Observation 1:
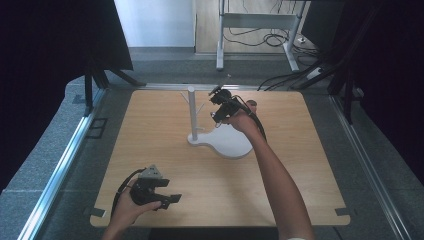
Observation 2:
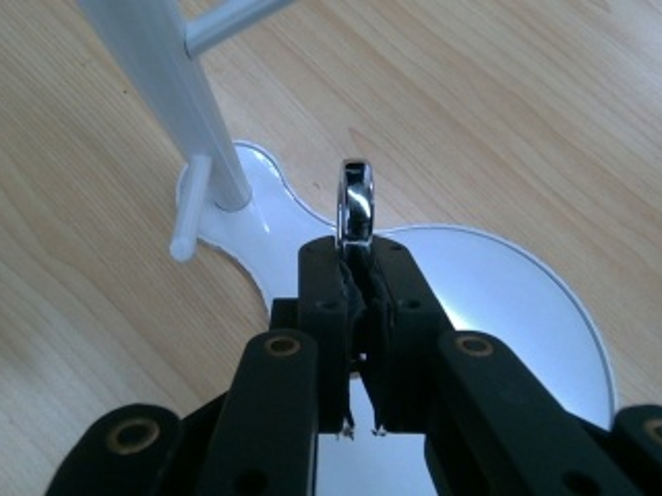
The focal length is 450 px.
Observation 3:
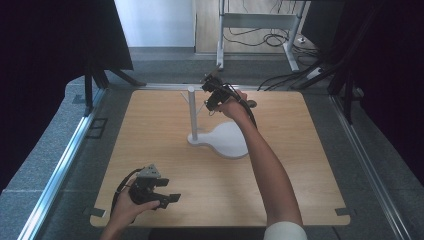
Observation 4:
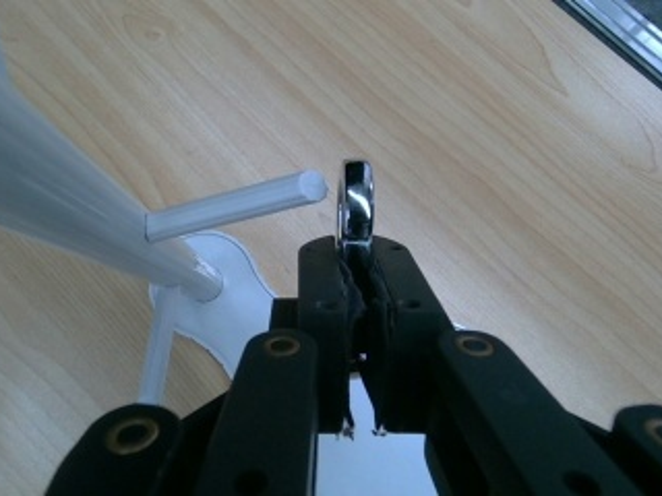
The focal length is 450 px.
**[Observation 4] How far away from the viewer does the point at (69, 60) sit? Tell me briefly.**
27.2 centimeters or so.

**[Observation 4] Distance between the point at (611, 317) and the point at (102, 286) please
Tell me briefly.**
It comes to 28.9 centimeters.

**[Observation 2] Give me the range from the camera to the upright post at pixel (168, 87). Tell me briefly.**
It's roughly 11.9 centimeters from the lens.

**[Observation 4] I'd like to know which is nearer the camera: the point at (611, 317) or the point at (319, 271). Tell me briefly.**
The point at (319, 271), by the look of it.

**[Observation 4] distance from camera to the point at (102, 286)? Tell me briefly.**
24.7 centimeters or so.

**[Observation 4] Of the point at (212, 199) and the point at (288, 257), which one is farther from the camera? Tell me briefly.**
The point at (288, 257).

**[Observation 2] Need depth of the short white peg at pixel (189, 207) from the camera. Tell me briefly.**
The short white peg at pixel (189, 207) sits about 14.1 centimeters away.

